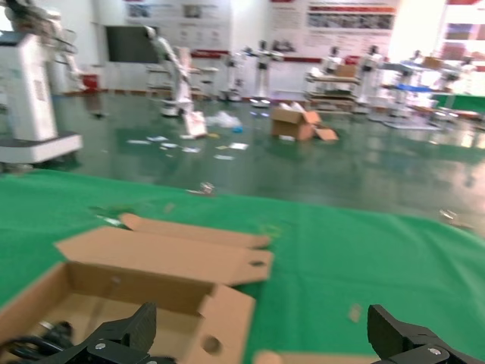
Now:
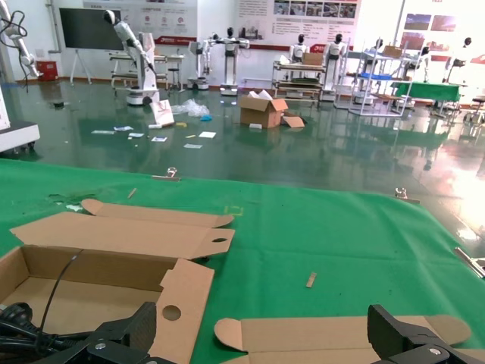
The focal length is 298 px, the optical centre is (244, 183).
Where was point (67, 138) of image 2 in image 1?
[106, 147]
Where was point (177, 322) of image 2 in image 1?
[218, 357]
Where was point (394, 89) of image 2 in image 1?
[433, 101]
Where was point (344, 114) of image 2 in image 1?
[378, 127]
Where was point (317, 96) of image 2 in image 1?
[351, 108]
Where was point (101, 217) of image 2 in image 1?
[139, 233]
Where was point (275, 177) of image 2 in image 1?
[306, 191]
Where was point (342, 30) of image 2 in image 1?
[377, 42]
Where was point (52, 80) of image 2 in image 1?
[95, 92]
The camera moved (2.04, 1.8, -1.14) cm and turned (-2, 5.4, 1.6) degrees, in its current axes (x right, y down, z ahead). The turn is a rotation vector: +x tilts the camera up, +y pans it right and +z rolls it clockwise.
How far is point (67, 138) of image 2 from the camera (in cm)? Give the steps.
Match in image 1: (106, 147)
Lens distortion: small
With the camera's turn undone = (106, 147) rotated by (2, -5.4, -1.6) degrees = (68, 139)
Parallax in x = 68 - 67 = 1 px, too small to triangulate
Estimated depth ≈ 333.3 cm
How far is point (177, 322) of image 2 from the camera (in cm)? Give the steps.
Match in image 1: (218, 357)
Lens distortion: small
With the camera's turn undone = (218, 357) rotated by (2, -5.4, -1.6) degrees = (195, 346)
Parallax in y = 346 - 322 = 24 px
Pixels from centre = 346 - 183 = 163 px
Depth = (focal length * move down - pixels from centre * move ahead) / parallax = (298 * 1.8 - 163 * (-1.14)) / 24 = (536.4 - (-185.82)) / 24 = 722.22 / 24 = 30.1 cm
